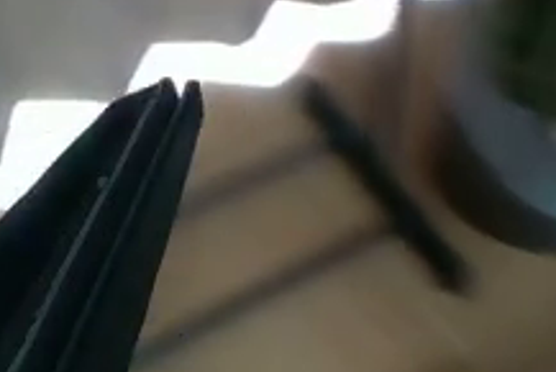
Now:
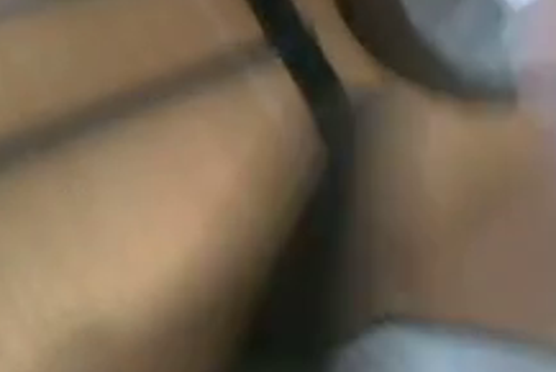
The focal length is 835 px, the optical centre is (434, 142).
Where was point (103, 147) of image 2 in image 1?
[266, 317]
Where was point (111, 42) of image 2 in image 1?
[261, 232]
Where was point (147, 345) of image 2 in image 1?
out of view
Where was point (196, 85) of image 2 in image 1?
[332, 259]
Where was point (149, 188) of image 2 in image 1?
[308, 347]
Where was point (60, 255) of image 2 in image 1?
out of view
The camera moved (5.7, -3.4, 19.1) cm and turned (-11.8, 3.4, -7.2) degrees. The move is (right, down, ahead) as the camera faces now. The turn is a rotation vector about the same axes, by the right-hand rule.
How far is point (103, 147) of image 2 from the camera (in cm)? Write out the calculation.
Same point in image 1: (266, 317)
Lens distortion: small
Corrected for the turn = (266, 317) rotated by (11.8, -3.4, 7.2) degrees = (208, 119)
Disparity in x = 208 - 103 = 105 px
Pixels from centre = 208 - 434 = -226 px
Depth = (focal length × move right - pixels from centre × move ahead) / disparity = (835 × 5.7 - (-226) × 19.1) / 105 = (4759.5 - (-4316.6)) / 105 = 9076.1 / 105 = 86.4 cm
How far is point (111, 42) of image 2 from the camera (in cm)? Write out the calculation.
Same point in image 1: (261, 232)
Lens distortion: small
Corrected for the turn = (261, 232) rotated by (11.8, -3.4, 7.2) degrees = (209, 34)
Disparity in x = 209 - 111 = 98 px
Pixels from centre = 209 - 434 = -225 px
Depth = (focal length × move right - pixels from centre × move ahead) / disparity = (835 × 5.7 - (-225) × 19.1) / 98 = (4759.5 - (-4297.5)) / 98 = 9057 / 98 = 92.4 cm
